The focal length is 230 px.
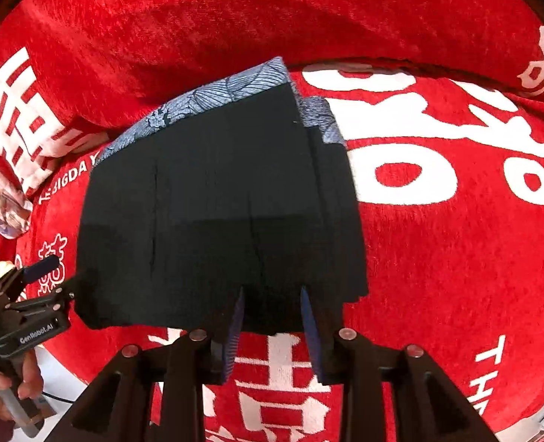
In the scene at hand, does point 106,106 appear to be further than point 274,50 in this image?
Yes

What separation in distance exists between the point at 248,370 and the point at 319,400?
6.9 centimetres

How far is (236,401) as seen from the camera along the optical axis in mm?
165

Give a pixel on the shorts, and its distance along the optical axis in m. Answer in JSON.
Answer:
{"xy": [221, 211], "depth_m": 0.144}

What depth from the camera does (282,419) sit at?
5.94 inches

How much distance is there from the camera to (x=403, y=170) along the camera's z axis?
0.567 ft

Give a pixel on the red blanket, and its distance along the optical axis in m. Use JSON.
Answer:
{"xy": [463, 259], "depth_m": 0.140}

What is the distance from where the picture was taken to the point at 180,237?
0.150 meters

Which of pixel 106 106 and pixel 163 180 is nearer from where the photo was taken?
pixel 163 180

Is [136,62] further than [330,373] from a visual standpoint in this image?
Yes

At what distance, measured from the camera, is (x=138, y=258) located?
0.158m

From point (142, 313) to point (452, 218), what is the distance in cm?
26.8

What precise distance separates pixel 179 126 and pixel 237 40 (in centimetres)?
10.7

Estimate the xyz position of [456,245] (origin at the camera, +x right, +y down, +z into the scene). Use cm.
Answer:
(15.5, 1.8, 14.5)

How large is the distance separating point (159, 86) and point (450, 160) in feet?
1.100

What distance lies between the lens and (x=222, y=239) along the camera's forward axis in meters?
0.140

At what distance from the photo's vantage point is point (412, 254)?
0.156 metres

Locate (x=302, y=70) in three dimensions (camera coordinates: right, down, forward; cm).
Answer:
(3.5, -17.4, 22.2)

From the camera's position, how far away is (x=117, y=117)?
24.9 centimetres
